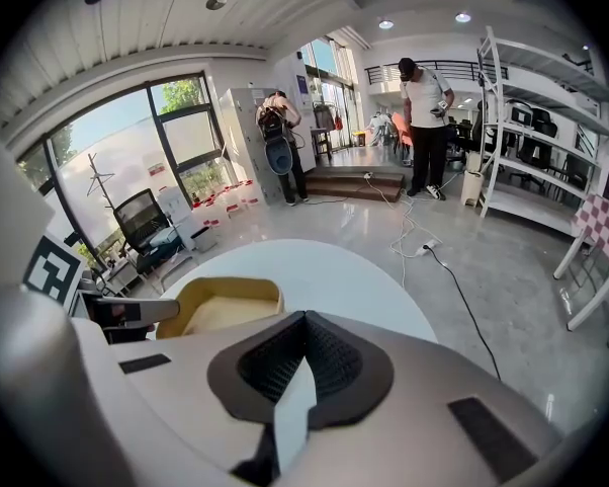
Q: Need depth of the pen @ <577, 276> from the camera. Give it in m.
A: Not in frame
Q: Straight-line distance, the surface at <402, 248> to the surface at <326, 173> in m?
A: 1.94 m
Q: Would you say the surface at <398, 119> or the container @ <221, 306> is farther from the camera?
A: The surface at <398, 119>
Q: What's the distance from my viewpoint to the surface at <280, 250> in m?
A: 0.31 m
